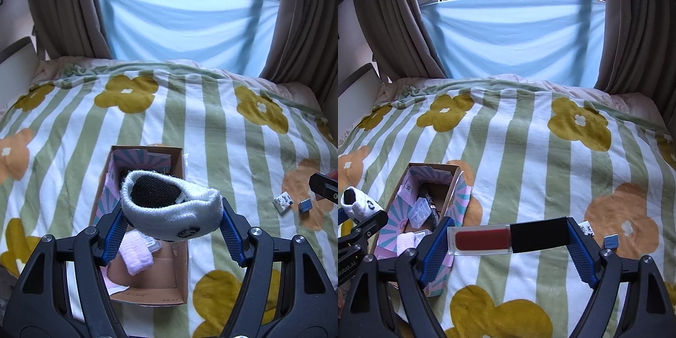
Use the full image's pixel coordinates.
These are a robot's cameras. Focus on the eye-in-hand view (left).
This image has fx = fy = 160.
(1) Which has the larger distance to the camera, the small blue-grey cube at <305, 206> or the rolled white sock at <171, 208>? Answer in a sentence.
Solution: Seen from the camera, of the small blue-grey cube at <305, 206> and the rolled white sock at <171, 208> the further one is the small blue-grey cube.
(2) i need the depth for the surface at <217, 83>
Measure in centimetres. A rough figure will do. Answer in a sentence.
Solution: From the lens, the surface at <217, 83> is about 61 cm away.
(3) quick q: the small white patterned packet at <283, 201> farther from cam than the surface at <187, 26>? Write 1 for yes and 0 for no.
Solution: 0
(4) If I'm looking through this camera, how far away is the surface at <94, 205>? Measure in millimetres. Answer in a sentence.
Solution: The depth of the surface at <94, 205> is 266 mm.
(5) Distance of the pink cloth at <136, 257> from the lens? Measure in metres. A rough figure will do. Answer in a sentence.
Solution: The camera sees the pink cloth at <136, 257> at a depth of 0.24 m.
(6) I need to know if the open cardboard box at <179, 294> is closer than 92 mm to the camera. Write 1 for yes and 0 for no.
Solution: 0
